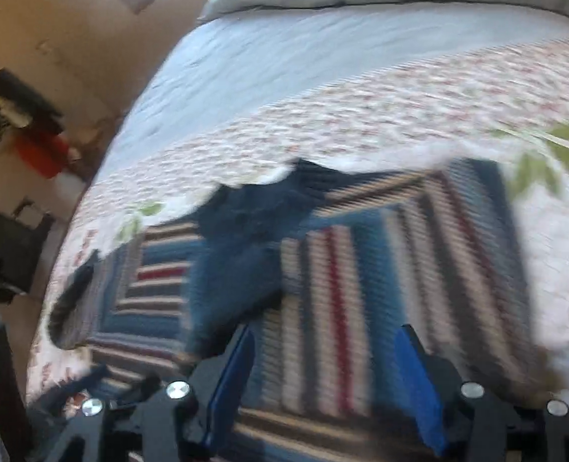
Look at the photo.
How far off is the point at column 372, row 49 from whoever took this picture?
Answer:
The camera is 41.7cm from the point at column 372, row 49.
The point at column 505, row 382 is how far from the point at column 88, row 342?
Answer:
Approximately 54.4cm.
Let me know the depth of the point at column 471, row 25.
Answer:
Its depth is about 32.4cm.
